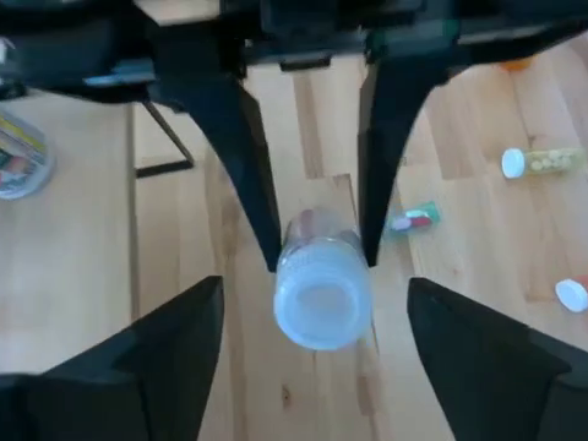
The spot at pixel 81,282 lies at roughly 9.1 inches from the camera.
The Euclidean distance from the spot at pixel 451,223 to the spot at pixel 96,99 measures 12.3 inches.
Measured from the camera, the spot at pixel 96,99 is 6.4 inches away.
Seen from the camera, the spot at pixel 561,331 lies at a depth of 13.2 inches.
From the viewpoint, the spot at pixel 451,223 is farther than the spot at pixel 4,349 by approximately 5.9 inches.
